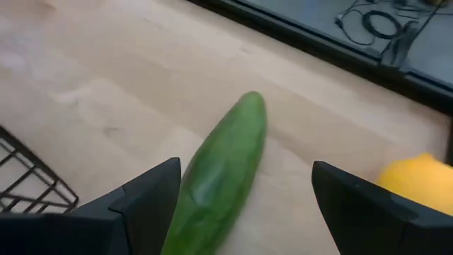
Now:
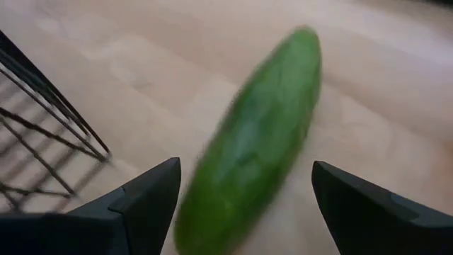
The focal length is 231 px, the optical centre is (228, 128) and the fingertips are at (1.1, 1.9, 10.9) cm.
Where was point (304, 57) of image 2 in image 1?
[252, 121]
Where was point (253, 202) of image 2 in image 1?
[207, 248]
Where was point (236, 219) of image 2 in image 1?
out of view
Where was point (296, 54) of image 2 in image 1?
[245, 118]
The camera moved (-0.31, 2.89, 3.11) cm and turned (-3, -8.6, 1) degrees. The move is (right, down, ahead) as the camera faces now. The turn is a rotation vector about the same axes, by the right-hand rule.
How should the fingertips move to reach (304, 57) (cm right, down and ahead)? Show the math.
Same point in image 1: (252, 121)
Lens distortion: small
With the camera's turn undone = (252, 121) rotated by (3, 8.6, -1) degrees = (288, 108)
Disparity in y = 108 - 57 = 51 px
Pixels from centre = 108 - 128 = -20 px
Depth = (focal length * move down - pixels from centre * move ahead) / disparity = (231 * 2.89 - (-20) * 3.11) / 51 = (667.59 - (-62.2)) / 51 = 729.79 / 51 = 14.3 cm
Right of the camera = (x - centre x) * depth / focal length = (304 - 228) * 14.3 / 231 = 4.7 cm
Down from the camera = (y - centre y) * depth / focal length = (57 - 128) * 14.3 / 231 = -4.4 cm
Offset = (right, down, depth) - fingertips = (4.7, -4.4, 14.3) - (1.1, 1.9, 10.9) = (3.6, -6.3, 3.4) cm
Between the fingers? no
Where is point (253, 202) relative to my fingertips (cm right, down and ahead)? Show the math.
Same point in image 1: (207, 248)
Lens distortion: small
With the camera's turn undone = (207, 248) rotated by (3, 8.6, -1) degrees = (244, 233)
Disparity in y = 233 - 202 = 31 px
Pixels from centre = 233 - 128 = 105 px
Depth = (focal length * move down - pixels from centre * move ahead) / disparity = (231 * 2.89 - 105 * 3.11) / 31 = (667.59 - 326.55) / 31 = 341.04 / 31 = 11.0 cm
Right of the camera = (x - centre x) * depth / focal length = (253 - 228) * 11.0 / 231 = 1.2 cm
Down from the camera = (y - centre y) * depth / focal length = (202 - 128) * 11.0 / 231 = 3.5 cm
Offset = (right, down, depth) - fingertips = (1.2, 3.5, 11.0) - (1.1, 1.9, 10.9) = (0.1, 1.6, 0.1) cm
Between the fingers? maybe
